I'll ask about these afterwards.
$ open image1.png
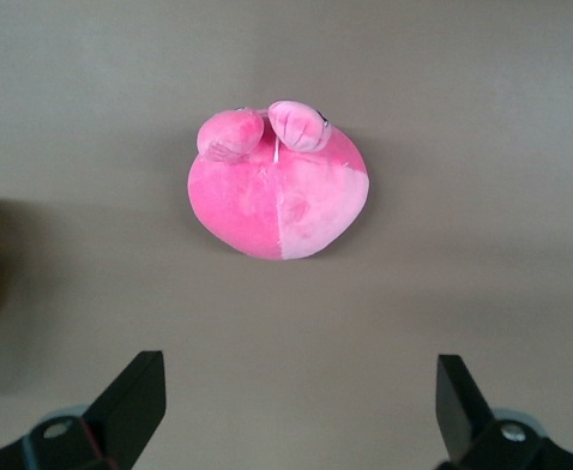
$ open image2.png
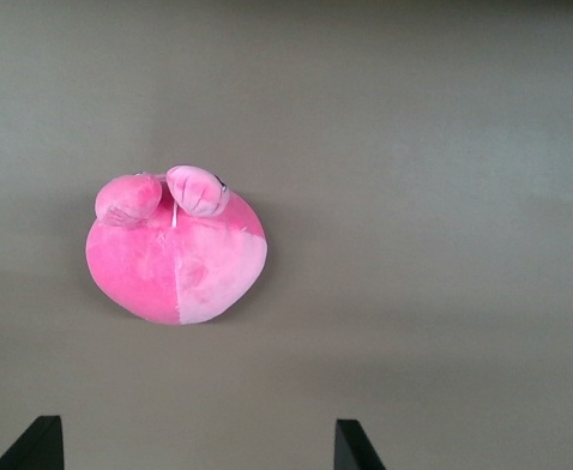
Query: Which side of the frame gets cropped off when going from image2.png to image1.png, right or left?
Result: Right.
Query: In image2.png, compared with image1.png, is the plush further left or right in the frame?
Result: Left.
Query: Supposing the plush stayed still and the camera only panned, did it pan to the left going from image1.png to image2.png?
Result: No.
